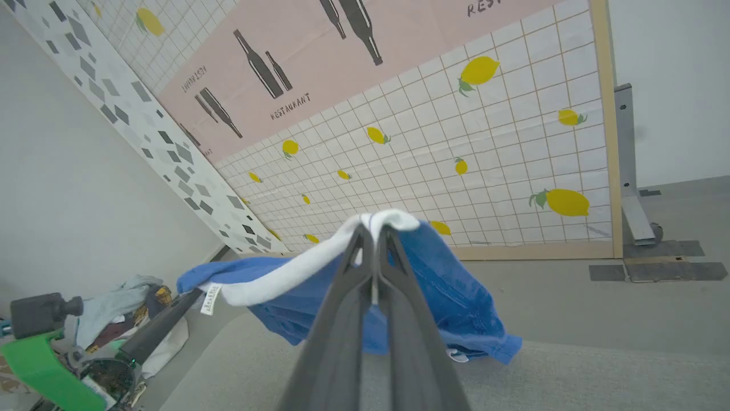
**Question:** Distance from camera to the point at x=643, y=121 minus distance to the point at x=656, y=387: what is it? [cm]
**Answer:** approximately 38.4 cm

**Question:** At what distance from the camera does the point at x=257, y=87 appear? [cm]
**Answer:** approximately 80.1 cm

**Question:** does the point at x=568, y=256 sit closer to the lens than the point at x=640, y=317 does
Return a boolean.
**Answer:** false

**Question:** Looking at this photo, what's the depth of the point at x=510, y=317? [cm]
**Answer:** approximately 70.0 cm

**Question:** Please report the distance between the lens and the point at x=208, y=214. [cm]
**Answer:** approximately 150.0 cm

